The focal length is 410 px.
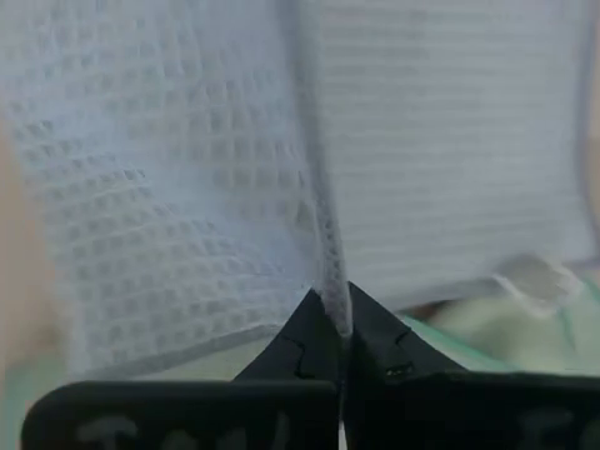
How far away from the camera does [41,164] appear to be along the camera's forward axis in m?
0.147

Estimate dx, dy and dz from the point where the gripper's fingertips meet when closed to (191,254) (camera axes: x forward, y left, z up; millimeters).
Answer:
(57, 53, 7)

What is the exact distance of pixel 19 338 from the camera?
0.155m

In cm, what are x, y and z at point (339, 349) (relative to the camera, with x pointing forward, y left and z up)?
(8.0, -0.8, -2.5)

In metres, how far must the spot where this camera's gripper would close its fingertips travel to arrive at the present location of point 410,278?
0.101

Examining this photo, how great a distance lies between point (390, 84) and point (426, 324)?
11.7cm

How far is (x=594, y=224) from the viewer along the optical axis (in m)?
0.228

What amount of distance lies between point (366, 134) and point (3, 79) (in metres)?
0.142

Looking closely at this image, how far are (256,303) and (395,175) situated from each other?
0.282 ft

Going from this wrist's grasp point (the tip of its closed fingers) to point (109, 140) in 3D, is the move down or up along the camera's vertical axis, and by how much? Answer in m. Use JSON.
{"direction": "up", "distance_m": 0.052}

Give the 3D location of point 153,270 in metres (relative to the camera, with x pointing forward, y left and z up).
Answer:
(0.163, 0.060, -0.019)

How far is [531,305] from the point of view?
214 mm

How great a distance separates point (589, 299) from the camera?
0.233 m

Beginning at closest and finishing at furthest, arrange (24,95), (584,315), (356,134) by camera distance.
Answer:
(24,95), (356,134), (584,315)

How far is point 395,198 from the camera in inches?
7.48

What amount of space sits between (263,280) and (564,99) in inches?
7.06

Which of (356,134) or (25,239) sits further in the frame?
(356,134)

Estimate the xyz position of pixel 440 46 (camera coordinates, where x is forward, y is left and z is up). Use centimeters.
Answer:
(18.5, -6.4, 8.1)

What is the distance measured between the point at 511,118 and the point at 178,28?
0.528ft

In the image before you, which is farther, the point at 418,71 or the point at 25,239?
the point at 418,71

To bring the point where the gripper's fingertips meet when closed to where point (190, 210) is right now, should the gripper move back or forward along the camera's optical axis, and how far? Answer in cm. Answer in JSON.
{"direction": "forward", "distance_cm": 5.4}

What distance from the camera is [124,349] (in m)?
0.164

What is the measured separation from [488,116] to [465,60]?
0.096 feet

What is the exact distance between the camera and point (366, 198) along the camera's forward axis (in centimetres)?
18.6

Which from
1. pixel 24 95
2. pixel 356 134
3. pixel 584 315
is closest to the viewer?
pixel 24 95

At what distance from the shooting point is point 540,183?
0.213 m

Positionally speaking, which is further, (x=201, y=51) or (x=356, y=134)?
(x=356, y=134)
